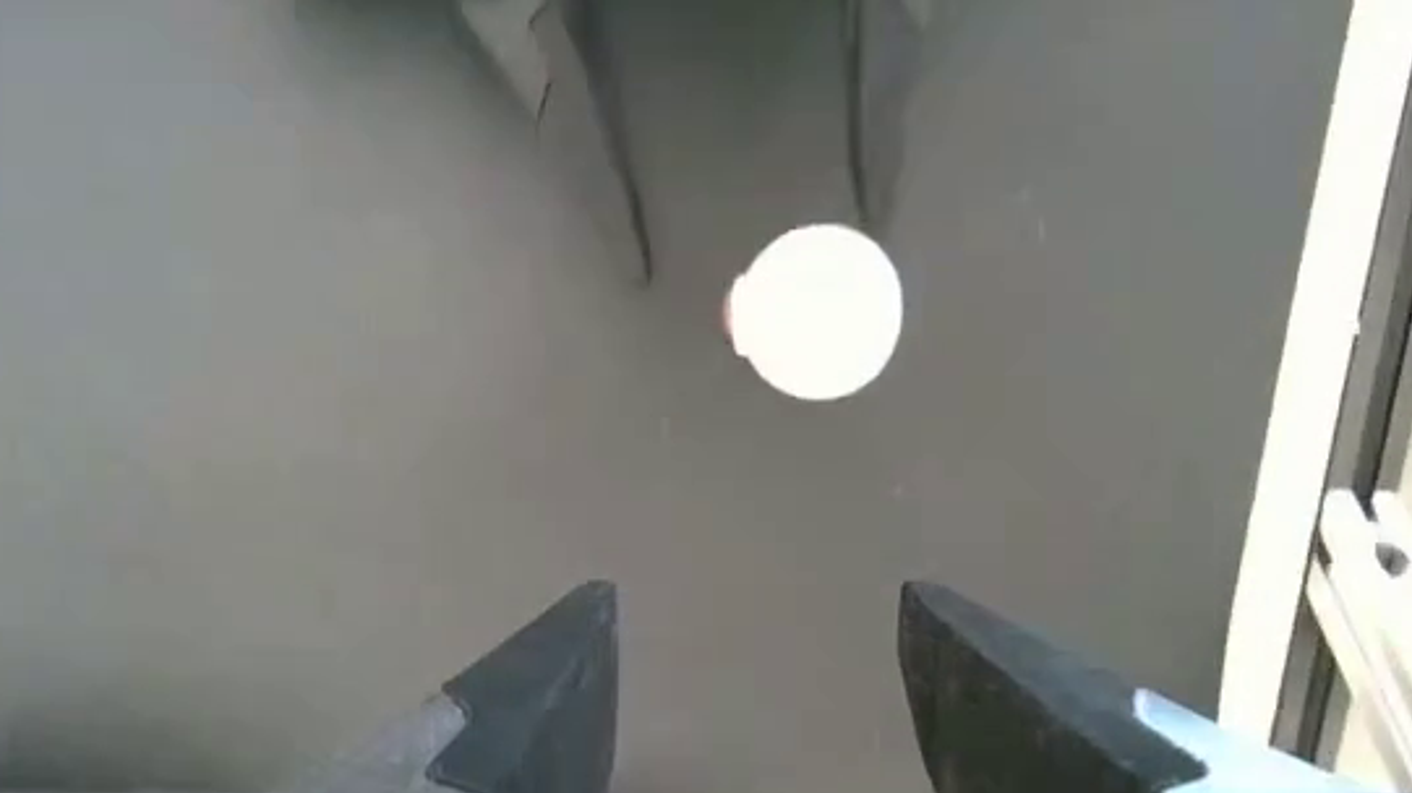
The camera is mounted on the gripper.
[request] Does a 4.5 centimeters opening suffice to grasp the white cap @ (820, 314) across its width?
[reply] yes
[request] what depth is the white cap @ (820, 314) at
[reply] Estimated at 14.0 centimeters.
